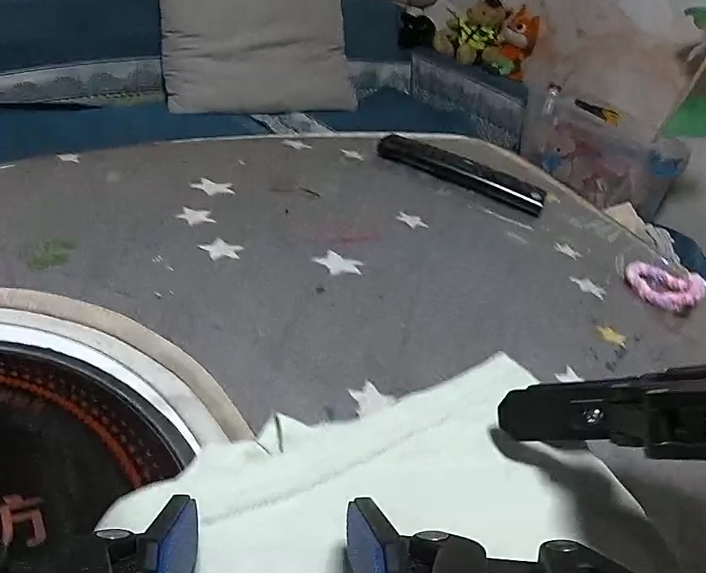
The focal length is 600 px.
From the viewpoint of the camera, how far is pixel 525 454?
8.43 inches

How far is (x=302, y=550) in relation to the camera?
0.17 metres

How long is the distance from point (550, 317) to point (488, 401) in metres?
0.16

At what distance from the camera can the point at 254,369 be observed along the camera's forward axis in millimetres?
275

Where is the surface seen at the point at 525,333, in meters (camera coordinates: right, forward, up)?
(0.105, 0.353, -0.027)

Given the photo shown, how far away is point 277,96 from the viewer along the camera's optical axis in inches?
67.07

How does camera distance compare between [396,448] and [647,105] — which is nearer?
[396,448]

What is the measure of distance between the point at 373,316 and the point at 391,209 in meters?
0.15

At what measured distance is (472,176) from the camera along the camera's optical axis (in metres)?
0.53

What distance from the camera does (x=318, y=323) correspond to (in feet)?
1.04

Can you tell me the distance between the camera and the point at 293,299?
12.97 inches

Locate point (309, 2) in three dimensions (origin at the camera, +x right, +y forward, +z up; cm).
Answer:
(-11.1, 172.8, 89.5)

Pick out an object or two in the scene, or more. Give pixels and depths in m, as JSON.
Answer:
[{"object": "grey star-print table cover", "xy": [269, 252], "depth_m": 0.367}]

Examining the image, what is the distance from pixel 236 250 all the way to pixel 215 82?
55.58 inches

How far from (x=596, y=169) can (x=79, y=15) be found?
4.835 feet

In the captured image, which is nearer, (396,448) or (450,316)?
(396,448)

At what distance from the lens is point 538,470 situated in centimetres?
21.0
